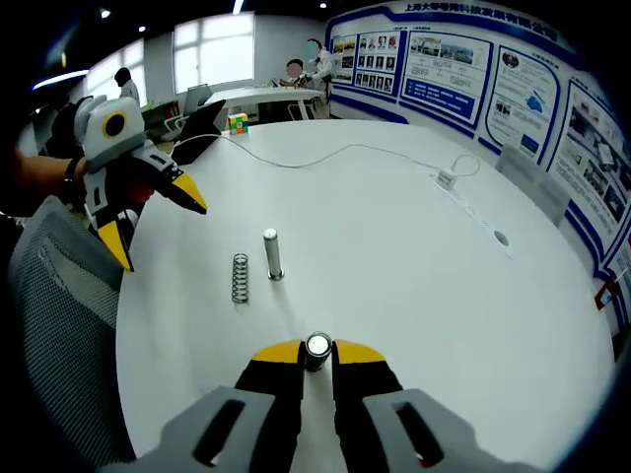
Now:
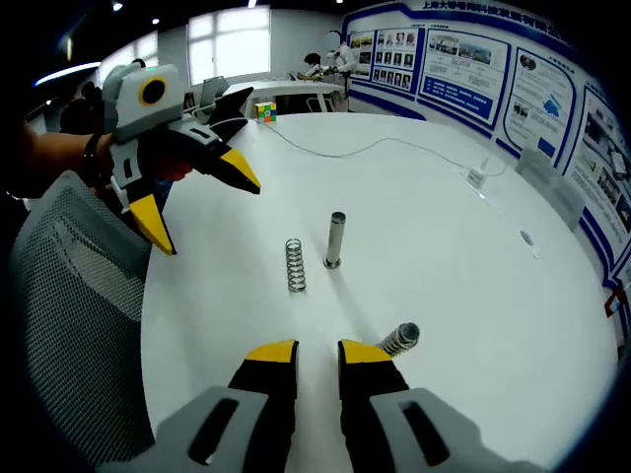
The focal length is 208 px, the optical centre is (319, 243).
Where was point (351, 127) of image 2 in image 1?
[320, 135]
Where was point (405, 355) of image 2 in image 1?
hidden
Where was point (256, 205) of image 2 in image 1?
[216, 220]
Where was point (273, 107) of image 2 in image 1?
[246, 118]
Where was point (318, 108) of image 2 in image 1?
[299, 115]
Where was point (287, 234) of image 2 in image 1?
[240, 247]
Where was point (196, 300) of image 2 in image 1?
[160, 310]
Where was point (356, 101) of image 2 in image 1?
[338, 106]
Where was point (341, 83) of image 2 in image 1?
[322, 88]
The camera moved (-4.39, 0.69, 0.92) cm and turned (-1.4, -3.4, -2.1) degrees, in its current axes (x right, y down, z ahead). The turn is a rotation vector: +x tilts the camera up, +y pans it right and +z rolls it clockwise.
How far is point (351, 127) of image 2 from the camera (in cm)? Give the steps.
Same point in image 1: (320, 135)
Lens distortion: too large to triangulate
Estimated depth ≈ 51.1 cm
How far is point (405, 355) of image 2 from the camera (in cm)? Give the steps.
Same point in image 1: hidden, so can't triangulate
Estimated depth ≈ 13.9 cm
